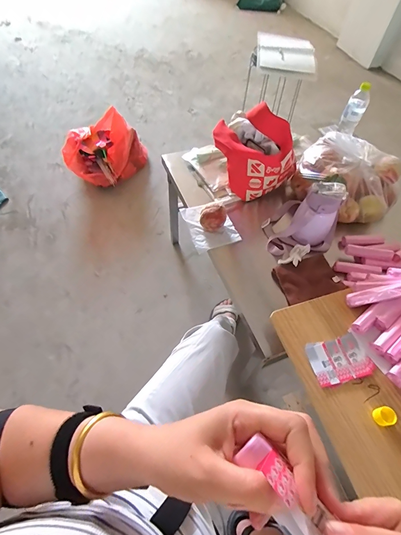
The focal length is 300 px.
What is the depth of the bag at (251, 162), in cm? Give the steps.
Edges: (222, 119), (256, 198)
True size ≈ 25.8 cm
Apparent size = √((256 − 222)² + (198 − 119)²) = 86 px
Depth = focal length × true size / apparent size = 300 × 25.8 / 86 = 90.0 cm
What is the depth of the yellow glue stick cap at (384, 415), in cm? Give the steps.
Edges: (371, 416), (397, 416)
True size ≈ 4.8 cm
Apparent size = 397 − 371 = 26 px
Depth = focal length × true size / apparent size = 300 × 4.8 / 26 = 55.4 cm
